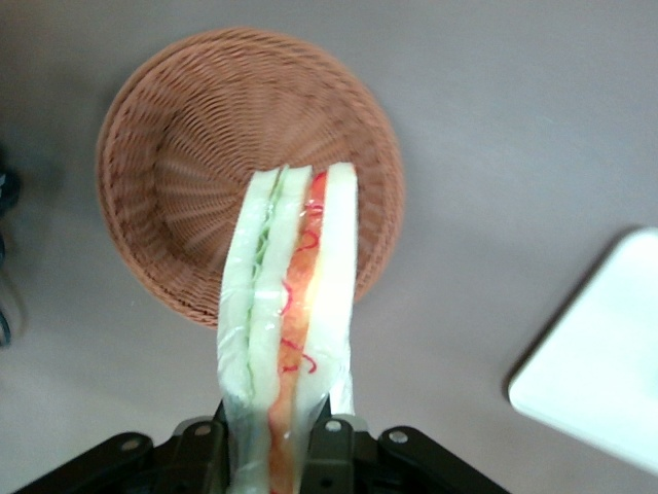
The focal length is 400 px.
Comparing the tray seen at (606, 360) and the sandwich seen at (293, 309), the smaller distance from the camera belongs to the sandwich.
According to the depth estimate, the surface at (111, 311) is 486 mm from the camera.
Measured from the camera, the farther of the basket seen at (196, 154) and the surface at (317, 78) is the basket seen at (196, 154).
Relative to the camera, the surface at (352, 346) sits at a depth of 493 mm.
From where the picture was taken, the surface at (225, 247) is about 438 mm away.
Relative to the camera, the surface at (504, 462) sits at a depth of 549 mm.
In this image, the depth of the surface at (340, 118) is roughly 382 mm.
